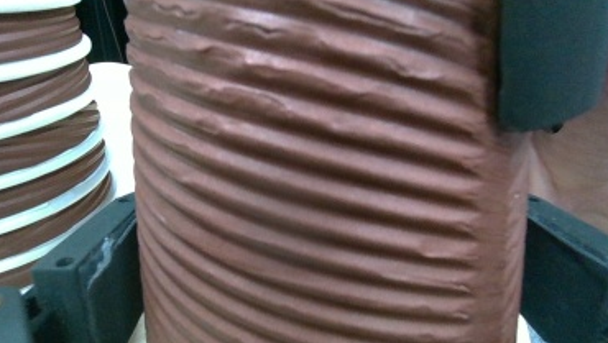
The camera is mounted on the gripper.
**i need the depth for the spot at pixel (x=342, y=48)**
4.6 centimeters

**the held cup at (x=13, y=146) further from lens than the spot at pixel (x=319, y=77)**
yep

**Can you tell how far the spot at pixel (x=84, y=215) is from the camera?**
12.1 centimeters

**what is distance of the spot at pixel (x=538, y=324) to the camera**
7.3 centimeters

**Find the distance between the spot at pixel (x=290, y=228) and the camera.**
5.1 centimeters

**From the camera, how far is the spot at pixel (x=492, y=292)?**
5.6 centimeters

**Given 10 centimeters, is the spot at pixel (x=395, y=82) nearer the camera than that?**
yep

